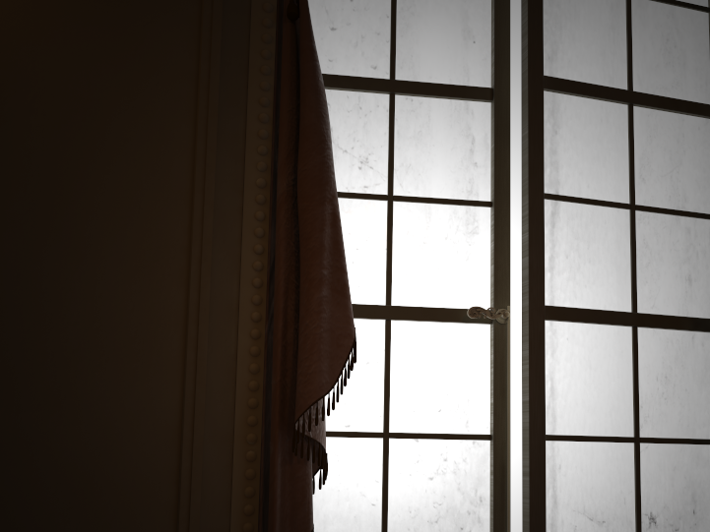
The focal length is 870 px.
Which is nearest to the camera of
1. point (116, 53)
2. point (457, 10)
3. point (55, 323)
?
point (55, 323)

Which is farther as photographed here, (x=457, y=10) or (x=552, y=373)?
(x=457, y=10)

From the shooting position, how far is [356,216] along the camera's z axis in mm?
2332

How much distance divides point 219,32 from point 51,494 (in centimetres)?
108

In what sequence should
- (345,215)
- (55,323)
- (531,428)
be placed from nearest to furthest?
(55,323)
(531,428)
(345,215)

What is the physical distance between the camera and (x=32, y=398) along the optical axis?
5.78 ft

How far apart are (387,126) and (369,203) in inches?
8.7

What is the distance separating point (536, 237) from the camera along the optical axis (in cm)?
224

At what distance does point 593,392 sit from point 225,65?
1217 mm

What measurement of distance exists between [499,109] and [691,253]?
2.18 ft

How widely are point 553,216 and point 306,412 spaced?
875 millimetres

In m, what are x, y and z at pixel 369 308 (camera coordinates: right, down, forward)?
(0.04, 0.11, 2.27)

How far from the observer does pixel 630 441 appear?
2223 mm

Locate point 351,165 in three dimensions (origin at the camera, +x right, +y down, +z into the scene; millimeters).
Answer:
(-10, -265, 2360)

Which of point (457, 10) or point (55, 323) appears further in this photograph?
point (457, 10)

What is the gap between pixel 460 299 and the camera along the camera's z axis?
2.32m

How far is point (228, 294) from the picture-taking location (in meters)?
1.96

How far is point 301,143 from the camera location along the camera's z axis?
6.49ft

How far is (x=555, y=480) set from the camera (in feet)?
7.03

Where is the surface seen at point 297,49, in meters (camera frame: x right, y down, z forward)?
(-0.13, -0.51, 2.12)

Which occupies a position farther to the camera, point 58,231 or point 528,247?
point 528,247

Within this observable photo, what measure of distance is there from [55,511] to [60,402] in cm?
22

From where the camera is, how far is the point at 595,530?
2.15 m
